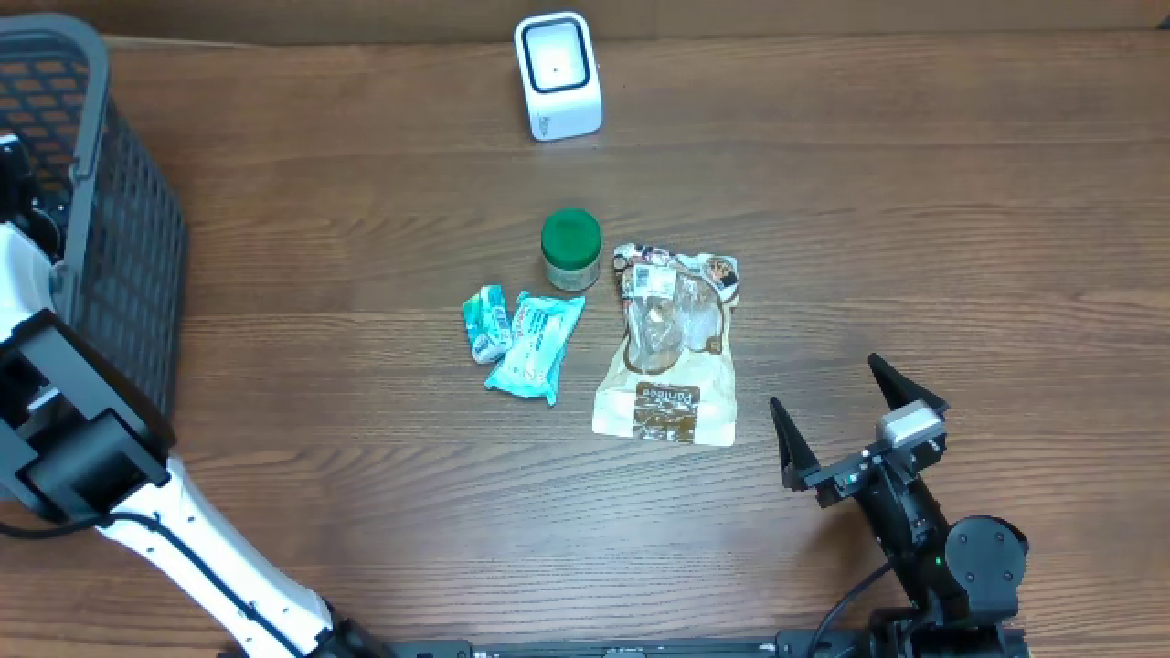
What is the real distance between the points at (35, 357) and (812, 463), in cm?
56.7
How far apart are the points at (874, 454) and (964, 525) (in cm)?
10.0
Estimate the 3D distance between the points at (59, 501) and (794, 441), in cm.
54.6
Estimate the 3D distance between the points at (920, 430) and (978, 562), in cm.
15.2
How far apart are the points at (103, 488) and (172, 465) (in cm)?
4.7
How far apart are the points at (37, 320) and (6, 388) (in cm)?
5.9
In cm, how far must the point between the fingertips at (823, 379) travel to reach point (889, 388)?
5.9
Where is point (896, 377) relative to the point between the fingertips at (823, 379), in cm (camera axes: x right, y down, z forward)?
5.6, -0.3, -2.4
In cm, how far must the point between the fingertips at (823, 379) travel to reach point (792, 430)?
6.4
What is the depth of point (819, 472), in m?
0.68
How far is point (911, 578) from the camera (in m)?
0.66
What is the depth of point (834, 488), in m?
0.67
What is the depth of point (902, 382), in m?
0.71
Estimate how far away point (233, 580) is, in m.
0.63
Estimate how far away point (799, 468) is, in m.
0.68
